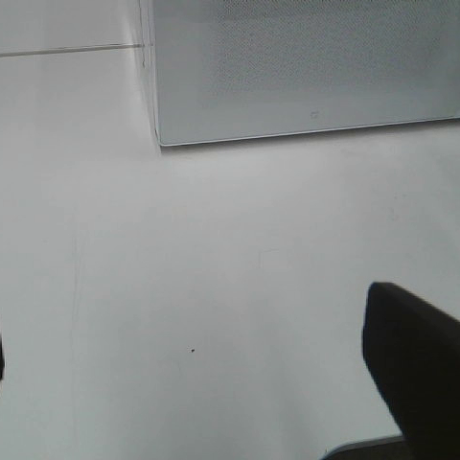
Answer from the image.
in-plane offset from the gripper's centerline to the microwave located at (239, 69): 59 mm right, 35 mm up
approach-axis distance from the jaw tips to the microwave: 382 mm
